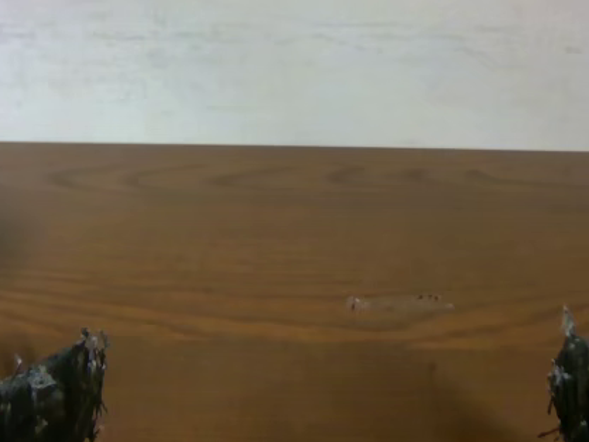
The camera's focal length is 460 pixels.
closer to camera (pixel <475, 52> vs pixel <345, 393>) ... Pixel <345, 393>
pixel <218, 17> or pixel <264, 393> farther away ... Pixel <218, 17>
pixel <173, 38> z distance from camera ... 56 cm
pixel <551, 115> observed depth ... 57 cm
pixel <44, 133> camera distance ... 64 cm
point-to-point distance pixel <345, 393>–pixel <173, 38> ... 47 cm
